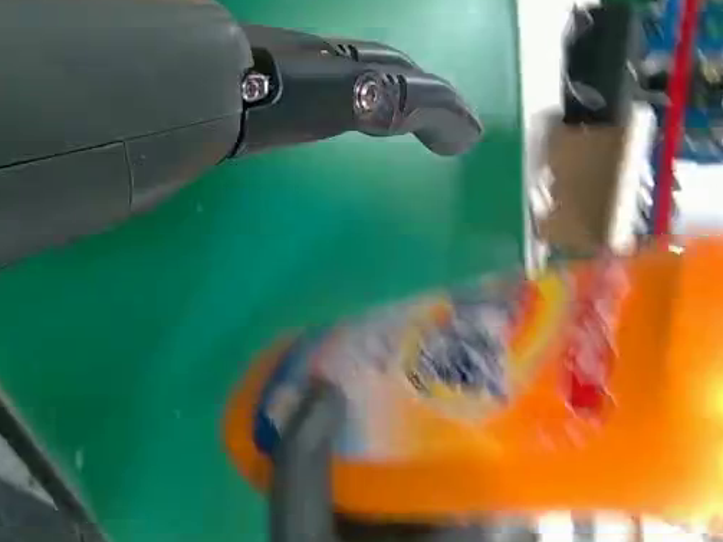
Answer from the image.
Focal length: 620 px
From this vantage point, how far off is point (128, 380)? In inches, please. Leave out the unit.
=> 13.9
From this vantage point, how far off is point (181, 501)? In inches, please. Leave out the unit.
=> 15.9
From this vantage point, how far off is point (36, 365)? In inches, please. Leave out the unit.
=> 11.8
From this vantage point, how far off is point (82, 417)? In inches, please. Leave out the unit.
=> 12.9
